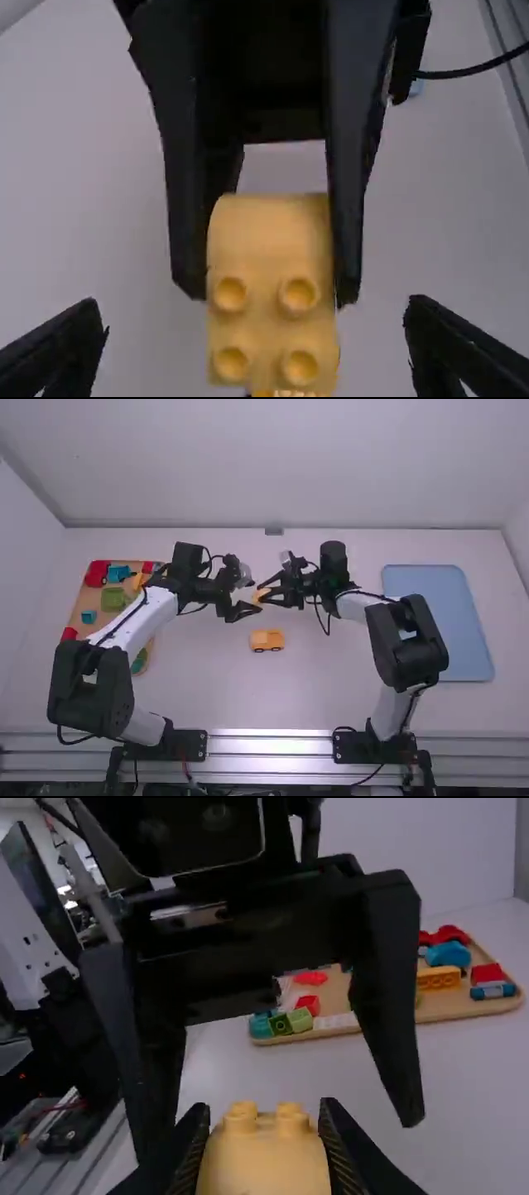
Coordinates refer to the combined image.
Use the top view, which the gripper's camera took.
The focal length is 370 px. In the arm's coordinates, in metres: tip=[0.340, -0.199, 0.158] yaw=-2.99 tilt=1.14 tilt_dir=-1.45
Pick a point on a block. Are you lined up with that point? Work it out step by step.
Block: pixel (273, 284)
Going straight down, the gripper lands at: (254, 317)
Error right in the picture ~ 0.003 m
Error up in the picture ~ 0.002 m
Picture right, in the arm's axes = (cos(yaw), sin(yaw)) = (cos(-2.99), sin(-2.99)) = (-0.989, -0.151)
Picture up, in the arm's axes = (-sin(yaw), cos(yaw)) = (0.151, -0.989)
Move = error right * picture right + error up * picture up = 0.003 * (-0.989, -0.151) + 0.002 * (0.151, -0.989) = (-0.003, -0.002) m
New position = tip + move = (0.340, -0.199) + (-0.003, -0.002) = (0.337, -0.201) m
Length of the move = sqrt((-0.003)**2 + (-0.002)**2) = 0.004 m
Lined up (within 0.02 m)? 0.004 < 0.02, so yes
